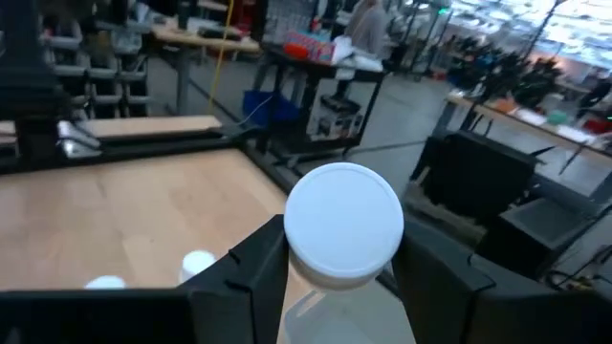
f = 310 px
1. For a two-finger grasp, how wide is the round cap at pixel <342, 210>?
~33 millimeters
